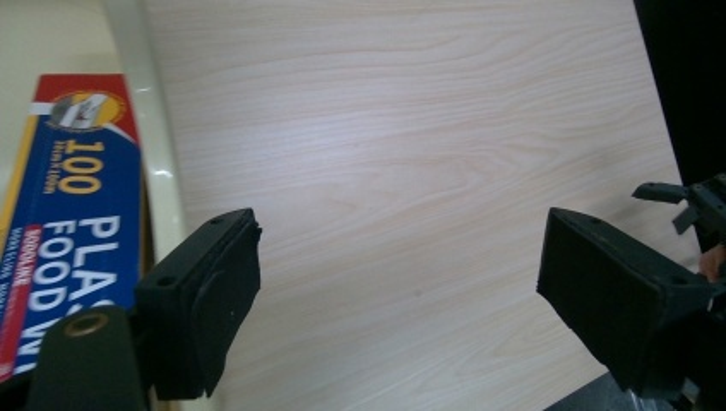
quick q: the point at 283,252 farther from cam than the plastic food wrap box located at 69,213? Return JSON.
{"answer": true}
quick q: the point at 53,264 farther from cam than the point at 199,223? Return JSON.
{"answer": false}
quick q: the point at 139,202 farther from cam than the point at 358,221? Return JSON.
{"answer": false}
Compute the depth of the point at 329,232 in camera coordinates. I need it in inches. Return JSON.
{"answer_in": 11.9}
At what distance from the camera does the point at 459,317 appear (inches)? Return JSON.
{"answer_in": 13.3}
How far is the point at 53,264 from the plastic food wrap box located at 69,213 (inches)? Return JSON.
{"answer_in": 1.0}
Work out how far the point at 139,202 is from the point at 199,223. I need it in inches. Return JSON.
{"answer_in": 4.0}
How far off is the point at 329,232 from the point at 459,317 (inches)? Return JSON.
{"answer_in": 5.7}
